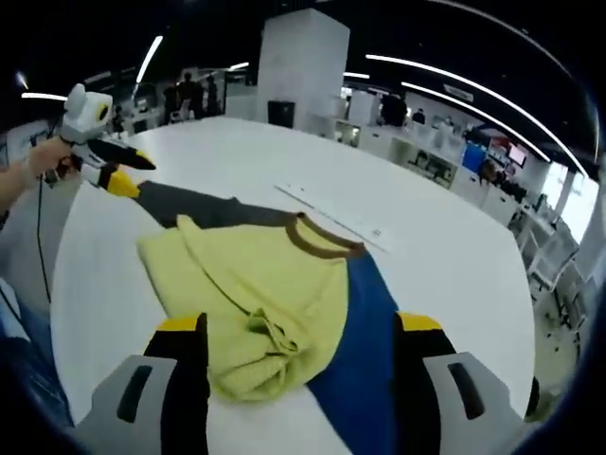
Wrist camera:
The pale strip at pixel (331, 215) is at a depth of 15 inches.
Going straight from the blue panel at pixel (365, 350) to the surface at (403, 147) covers 108 inches.
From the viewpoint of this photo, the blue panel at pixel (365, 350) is 7 inches away.
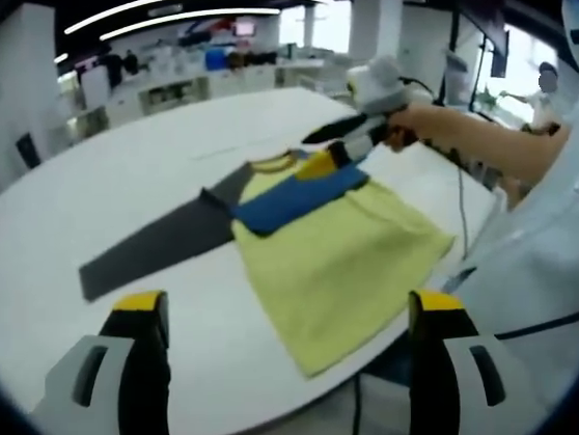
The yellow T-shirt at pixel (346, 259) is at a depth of 13 inches.
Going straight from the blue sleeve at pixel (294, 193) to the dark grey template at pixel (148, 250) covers 12 inches.
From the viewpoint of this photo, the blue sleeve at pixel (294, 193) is 17 inches away.
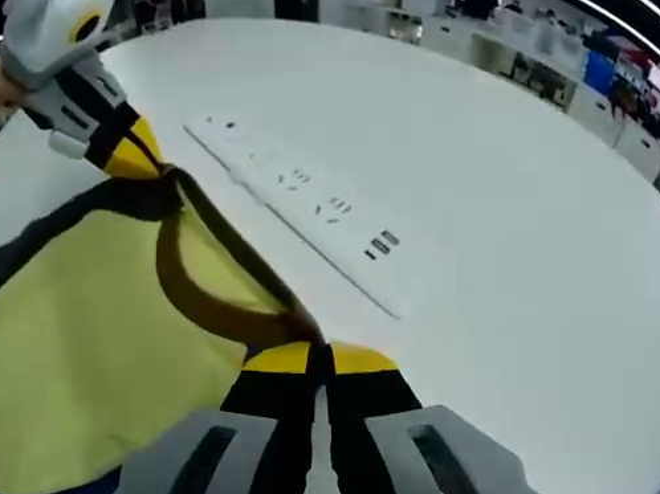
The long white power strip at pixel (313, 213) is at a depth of 7 inches.
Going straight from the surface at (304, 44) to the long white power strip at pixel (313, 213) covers 21 inches.
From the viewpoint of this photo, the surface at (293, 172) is 8 inches away.
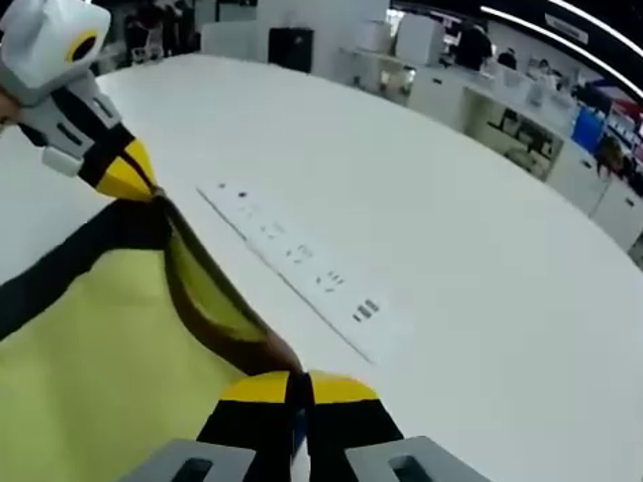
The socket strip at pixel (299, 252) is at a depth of 11 inches.
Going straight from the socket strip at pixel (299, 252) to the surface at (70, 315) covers 9 inches.
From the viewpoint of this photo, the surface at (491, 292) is 10 inches away.
